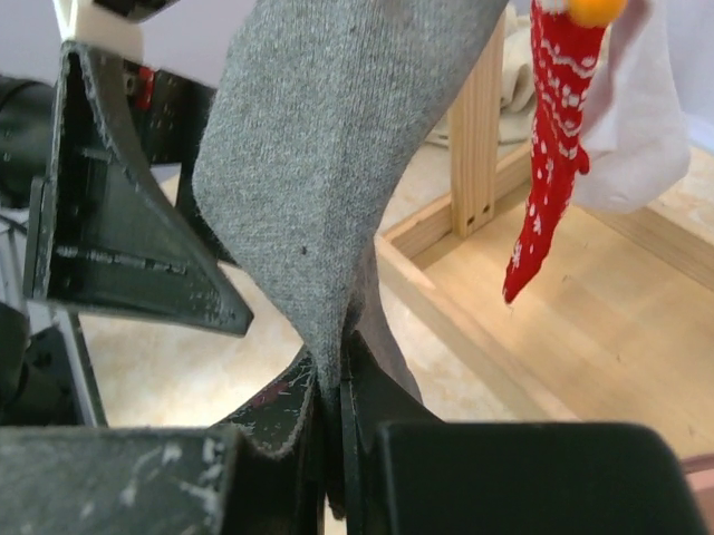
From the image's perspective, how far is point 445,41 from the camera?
0.330ft

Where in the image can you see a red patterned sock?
(553,145)

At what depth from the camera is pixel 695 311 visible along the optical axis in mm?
433

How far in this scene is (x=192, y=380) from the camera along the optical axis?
0.466 metres

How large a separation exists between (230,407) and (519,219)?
356 mm

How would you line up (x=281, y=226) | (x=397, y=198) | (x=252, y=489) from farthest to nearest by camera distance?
1. (x=397, y=198)
2. (x=281, y=226)
3. (x=252, y=489)

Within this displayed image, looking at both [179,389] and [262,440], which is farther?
[179,389]

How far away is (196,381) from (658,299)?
0.443 meters

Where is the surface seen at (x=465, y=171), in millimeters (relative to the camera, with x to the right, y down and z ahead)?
(101, -89, 450)

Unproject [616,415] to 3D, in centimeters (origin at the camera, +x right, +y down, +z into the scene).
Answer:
(20.9, 11.9, 38.8)

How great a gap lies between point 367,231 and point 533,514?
77 millimetres

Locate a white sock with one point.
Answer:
[637,123]

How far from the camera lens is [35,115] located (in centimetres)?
21.1

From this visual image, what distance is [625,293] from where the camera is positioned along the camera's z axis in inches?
17.89

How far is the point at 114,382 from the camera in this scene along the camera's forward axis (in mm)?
475

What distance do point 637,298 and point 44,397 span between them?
1.816 ft

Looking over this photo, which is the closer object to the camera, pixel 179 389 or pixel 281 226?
pixel 281 226

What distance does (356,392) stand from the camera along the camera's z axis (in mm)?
93

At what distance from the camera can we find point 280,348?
47.5 cm
